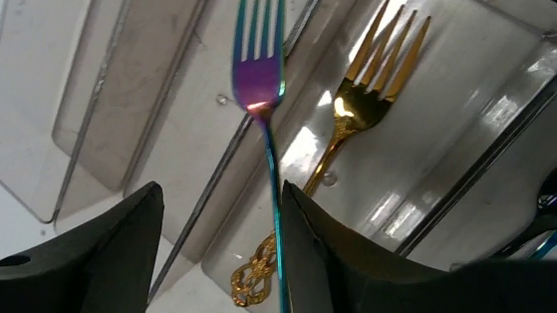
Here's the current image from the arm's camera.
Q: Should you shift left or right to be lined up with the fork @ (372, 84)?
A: Confirmed: right.
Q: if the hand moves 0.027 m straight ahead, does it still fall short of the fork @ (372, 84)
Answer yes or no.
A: yes
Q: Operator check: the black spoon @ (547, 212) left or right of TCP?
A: It's right for the black spoon @ (547, 212).
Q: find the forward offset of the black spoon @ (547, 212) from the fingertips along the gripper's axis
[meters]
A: About 0.006 m along the axis.
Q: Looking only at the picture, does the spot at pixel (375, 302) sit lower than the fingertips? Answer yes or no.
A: Yes.
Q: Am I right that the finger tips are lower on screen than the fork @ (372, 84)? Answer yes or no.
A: Yes.
